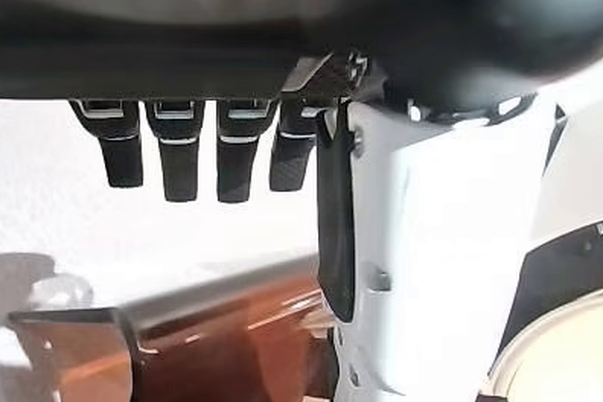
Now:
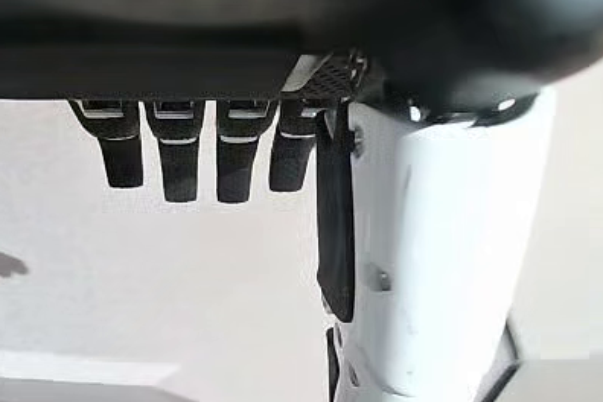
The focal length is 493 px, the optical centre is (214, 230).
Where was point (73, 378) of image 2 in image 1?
[119, 280]
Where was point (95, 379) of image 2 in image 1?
[139, 275]
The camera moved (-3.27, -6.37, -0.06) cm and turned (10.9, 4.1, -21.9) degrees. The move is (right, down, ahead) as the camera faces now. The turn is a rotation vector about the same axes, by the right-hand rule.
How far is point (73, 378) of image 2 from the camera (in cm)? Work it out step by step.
Same point in image 1: (119, 280)
Lens distortion: small
With the camera's turn undone = (119, 280) rotated by (-10.9, -4.1, 21.9) degrees = (48, 329)
Shift in y = 329 - 378 = -49 px
Pixels from centre = 329 - 230 = 99 px
Depth = (focal length · move down - pixels from centre · move ahead) / shift = (493 · (-6.37) - 99 · (-0.06)) / (-49) = (-3140.41 - (-5.94)) / (-49) = -3134.47 / (-49) = 64.0 cm
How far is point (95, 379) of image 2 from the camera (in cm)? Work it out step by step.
Same point in image 1: (139, 275)
Lens distortion: small
With the camera's turn undone = (139, 275) rotated by (-10.9, -4.1, 21.9) degrees = (70, 331)
Shift in y = 331 - 379 = -48 px
Pixels from centre = 331 - 230 = 101 px
Depth = (focal length · move down - pixels from centre · move ahead) / shift = (493 · (-6.37) - 101 · (-0.06)) / (-48) = (-3140.41 - (-6.06)) / (-48) = -3134.35 / (-48) = 65.3 cm
